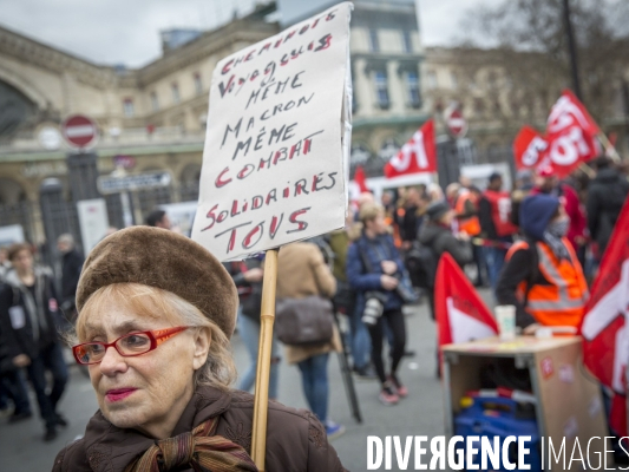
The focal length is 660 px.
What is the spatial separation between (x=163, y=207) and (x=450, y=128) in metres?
6.07

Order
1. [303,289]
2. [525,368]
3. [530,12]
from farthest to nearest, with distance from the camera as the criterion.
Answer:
[530,12]
[303,289]
[525,368]

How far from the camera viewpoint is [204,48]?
122 feet

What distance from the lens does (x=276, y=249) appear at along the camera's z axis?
6.94 feet

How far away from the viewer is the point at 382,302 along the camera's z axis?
552cm

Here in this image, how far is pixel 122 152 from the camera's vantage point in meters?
35.2

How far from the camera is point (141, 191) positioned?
45.9 ft

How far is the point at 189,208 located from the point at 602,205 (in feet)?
24.2

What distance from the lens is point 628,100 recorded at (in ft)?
74.1

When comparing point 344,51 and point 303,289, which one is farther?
point 303,289

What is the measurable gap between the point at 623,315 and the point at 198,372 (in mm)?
2306

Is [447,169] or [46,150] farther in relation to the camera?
[46,150]

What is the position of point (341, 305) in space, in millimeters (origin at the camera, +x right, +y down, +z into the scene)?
(278, 706, 6701)

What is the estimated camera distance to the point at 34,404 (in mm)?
7644

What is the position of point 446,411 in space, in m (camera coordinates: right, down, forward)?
(0.70, 0.93, 3.47)

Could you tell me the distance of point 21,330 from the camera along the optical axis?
5.84m

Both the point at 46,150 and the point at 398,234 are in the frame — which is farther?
the point at 46,150

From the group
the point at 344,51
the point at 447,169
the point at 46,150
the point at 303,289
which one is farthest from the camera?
the point at 46,150

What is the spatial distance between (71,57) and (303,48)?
4734 cm

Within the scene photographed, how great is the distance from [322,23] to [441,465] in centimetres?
294

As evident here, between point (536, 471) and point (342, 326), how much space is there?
542 cm

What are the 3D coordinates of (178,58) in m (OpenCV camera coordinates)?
(-9.16, -12.00, 44.33)

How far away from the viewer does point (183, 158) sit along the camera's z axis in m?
37.8
